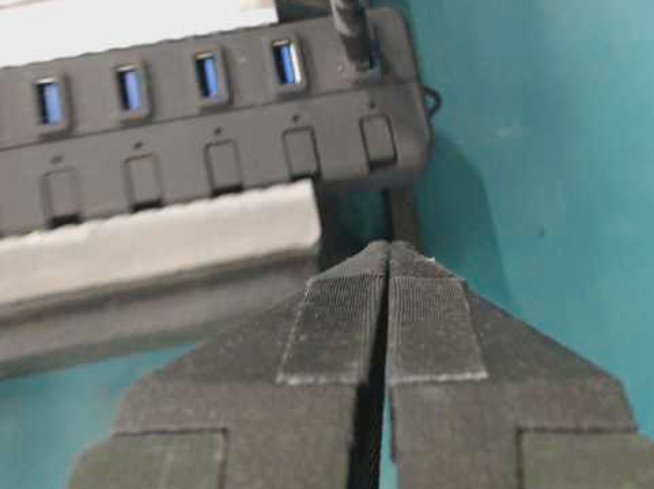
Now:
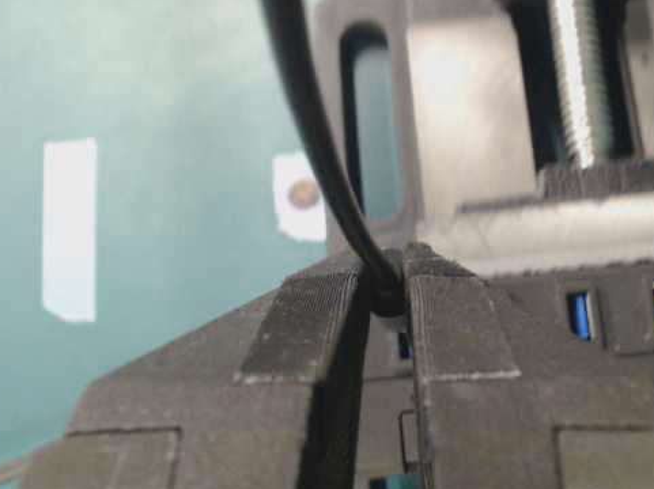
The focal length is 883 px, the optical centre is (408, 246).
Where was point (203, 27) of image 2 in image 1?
out of view
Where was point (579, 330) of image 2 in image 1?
[53, 115]
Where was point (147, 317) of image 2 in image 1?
out of view
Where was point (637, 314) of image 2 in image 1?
[104, 96]
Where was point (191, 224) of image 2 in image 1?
out of view
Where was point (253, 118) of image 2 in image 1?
out of view
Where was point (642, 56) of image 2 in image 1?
out of view
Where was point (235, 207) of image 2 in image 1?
out of view
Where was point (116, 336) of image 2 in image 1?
out of view
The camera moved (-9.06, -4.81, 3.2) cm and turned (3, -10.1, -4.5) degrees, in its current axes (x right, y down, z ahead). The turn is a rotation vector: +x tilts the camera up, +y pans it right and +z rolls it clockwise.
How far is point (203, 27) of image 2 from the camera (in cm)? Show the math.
In image 1: out of view, so can't triangulate
Depth by eye ≈ 31.0 cm
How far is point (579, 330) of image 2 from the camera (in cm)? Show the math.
In image 1: (53, 115)
Lens distortion: small
With the camera's turn undone = (53, 115) rotated by (-3, 10.1, 4.5) degrees = (234, 148)
Shift in x = 234 − 579 = -345 px
Pixels from centre = 234 − 408 = -174 px
Depth = (focal length × move right − pixels from centre × move ahead) ÷ shift = (883 × (-9.06) − (-174) × 3.2) ÷ (-345) = (-7999.98 − (-556.8)) ÷ (-345) = -7443.18 ÷ (-345) = 21.6 cm
